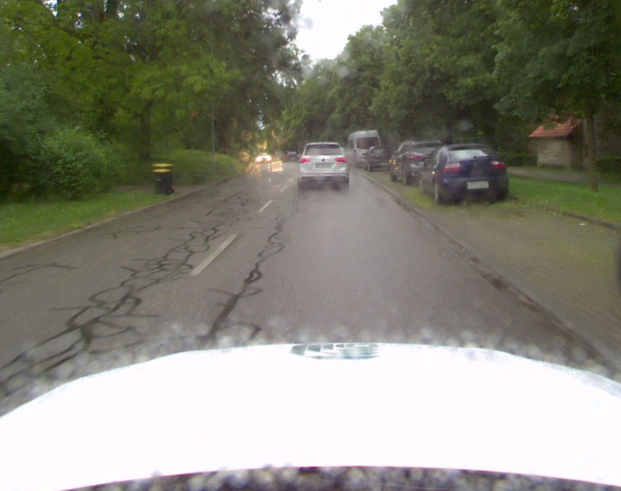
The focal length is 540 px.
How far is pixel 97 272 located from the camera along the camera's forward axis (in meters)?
7.07

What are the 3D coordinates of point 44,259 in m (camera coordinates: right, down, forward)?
(-3.90, 0.15, 8.26)

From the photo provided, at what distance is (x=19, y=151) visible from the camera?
13.4 metres

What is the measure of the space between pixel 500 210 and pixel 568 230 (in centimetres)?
256

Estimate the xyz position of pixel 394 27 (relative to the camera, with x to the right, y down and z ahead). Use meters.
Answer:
(5.57, -13.90, 32.92)

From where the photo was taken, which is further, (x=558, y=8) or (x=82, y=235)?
(x=558, y=8)

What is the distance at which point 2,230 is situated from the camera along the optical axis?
32.9 ft

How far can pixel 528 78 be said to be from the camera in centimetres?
1636

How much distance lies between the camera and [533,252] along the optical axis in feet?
22.9

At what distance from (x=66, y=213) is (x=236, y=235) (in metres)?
5.20

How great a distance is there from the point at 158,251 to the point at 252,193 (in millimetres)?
9767

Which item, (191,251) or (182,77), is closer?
(191,251)

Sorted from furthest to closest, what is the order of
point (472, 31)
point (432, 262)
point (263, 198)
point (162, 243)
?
point (472, 31) > point (263, 198) > point (162, 243) > point (432, 262)

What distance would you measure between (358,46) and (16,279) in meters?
59.0

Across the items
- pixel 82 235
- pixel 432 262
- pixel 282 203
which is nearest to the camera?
pixel 432 262

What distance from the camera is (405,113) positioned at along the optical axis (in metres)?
27.1

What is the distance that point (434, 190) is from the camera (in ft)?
43.2

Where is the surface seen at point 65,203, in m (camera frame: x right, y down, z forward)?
(-6.14, -1.11, 13.78)

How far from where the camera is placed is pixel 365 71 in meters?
57.3

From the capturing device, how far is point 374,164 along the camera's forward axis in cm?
3090

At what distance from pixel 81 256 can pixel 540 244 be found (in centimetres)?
669

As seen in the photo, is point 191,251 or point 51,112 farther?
point 51,112

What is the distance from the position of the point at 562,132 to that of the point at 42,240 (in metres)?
36.3
